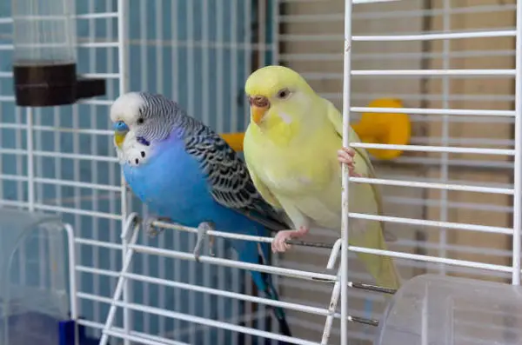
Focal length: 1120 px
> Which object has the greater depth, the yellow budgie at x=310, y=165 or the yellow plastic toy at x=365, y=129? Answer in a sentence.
For the yellow budgie at x=310, y=165 versus the yellow plastic toy at x=365, y=129, the deeper object is the yellow plastic toy.
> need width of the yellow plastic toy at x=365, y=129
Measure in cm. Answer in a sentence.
Edge to edge, the yellow plastic toy at x=365, y=129 spans 3.6 centimetres.
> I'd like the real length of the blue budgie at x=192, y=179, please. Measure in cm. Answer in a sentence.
The object referred to as the blue budgie at x=192, y=179 is roughly 18.5 centimetres long.
